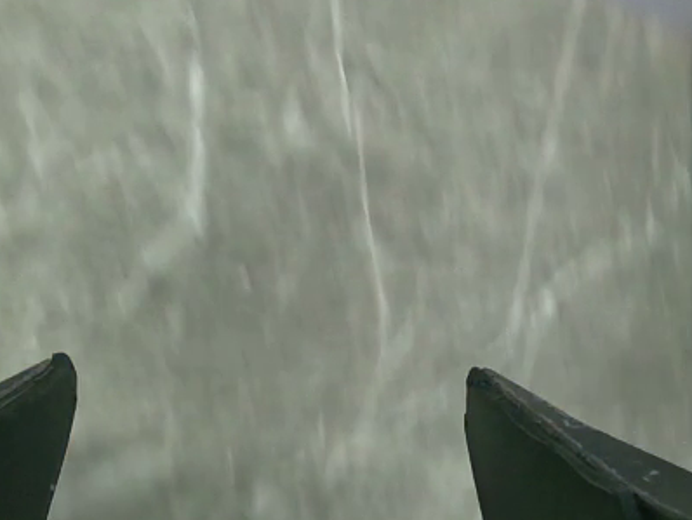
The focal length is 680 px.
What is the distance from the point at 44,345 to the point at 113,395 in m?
0.042

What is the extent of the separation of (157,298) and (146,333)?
1.9cm

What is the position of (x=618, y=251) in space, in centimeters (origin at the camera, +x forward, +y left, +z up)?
(54.6, -21.1, 0.6)

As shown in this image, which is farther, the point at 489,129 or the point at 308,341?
the point at 489,129

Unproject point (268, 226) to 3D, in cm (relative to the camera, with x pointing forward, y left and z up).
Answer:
(39.6, 4.5, 1.9)

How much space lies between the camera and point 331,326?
0.403 meters

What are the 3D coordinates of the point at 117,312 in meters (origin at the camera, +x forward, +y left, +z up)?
(0.342, 0.118, -0.027)

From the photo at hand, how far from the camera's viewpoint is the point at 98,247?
0.343m

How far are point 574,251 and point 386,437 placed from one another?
216 millimetres

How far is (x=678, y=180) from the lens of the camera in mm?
603

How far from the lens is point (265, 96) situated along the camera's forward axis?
16.24 inches

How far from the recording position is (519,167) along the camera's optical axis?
50.9cm

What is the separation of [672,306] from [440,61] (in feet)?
0.903

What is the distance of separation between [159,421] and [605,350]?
0.339 m

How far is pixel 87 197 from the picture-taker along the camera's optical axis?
1.135 ft

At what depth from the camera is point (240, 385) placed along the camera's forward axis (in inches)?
14.46

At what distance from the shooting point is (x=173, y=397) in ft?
1.138

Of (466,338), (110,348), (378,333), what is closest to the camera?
(110,348)

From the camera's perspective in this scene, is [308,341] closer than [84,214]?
No

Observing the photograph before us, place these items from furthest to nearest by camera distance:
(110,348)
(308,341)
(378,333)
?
(378,333) → (308,341) → (110,348)

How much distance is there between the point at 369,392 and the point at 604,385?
20.4 cm

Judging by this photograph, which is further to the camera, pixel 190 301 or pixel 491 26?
pixel 491 26

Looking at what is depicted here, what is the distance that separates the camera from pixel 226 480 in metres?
0.352
